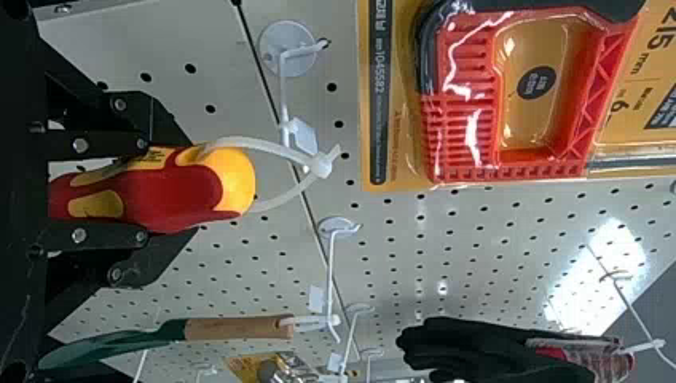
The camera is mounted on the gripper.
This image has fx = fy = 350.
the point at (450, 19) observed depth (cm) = 11.2
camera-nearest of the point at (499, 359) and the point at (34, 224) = point at (34, 224)
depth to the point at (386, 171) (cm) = 17.3
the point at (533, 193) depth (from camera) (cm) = 30.7
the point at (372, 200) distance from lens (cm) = 30.3
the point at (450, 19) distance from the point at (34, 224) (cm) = 12.9
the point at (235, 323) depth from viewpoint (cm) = 28.1
